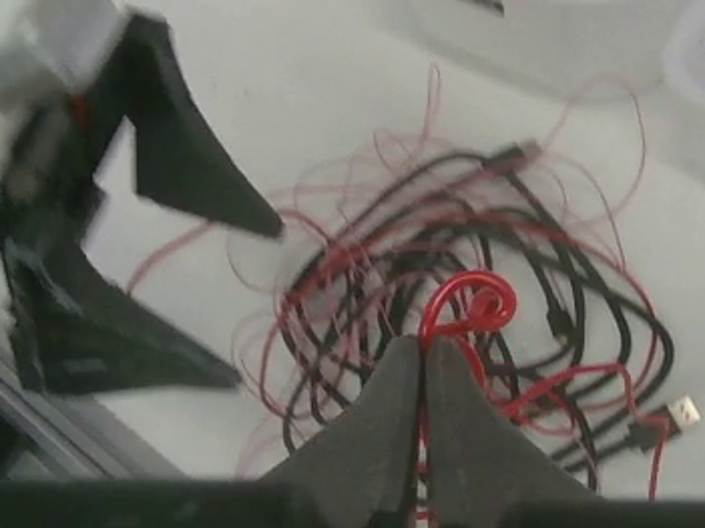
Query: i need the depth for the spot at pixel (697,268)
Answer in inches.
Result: 19.8 inches or so.
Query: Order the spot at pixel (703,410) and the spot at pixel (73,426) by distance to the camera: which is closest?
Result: The spot at pixel (703,410) is the nearer one.
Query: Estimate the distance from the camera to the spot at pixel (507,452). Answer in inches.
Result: It's 3.4 inches away.
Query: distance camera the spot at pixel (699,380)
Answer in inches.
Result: Roughly 18.7 inches.
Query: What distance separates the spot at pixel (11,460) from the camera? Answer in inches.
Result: 23.3 inches from the camera.
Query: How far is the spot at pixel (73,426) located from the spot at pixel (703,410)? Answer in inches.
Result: Estimated: 17.5 inches.
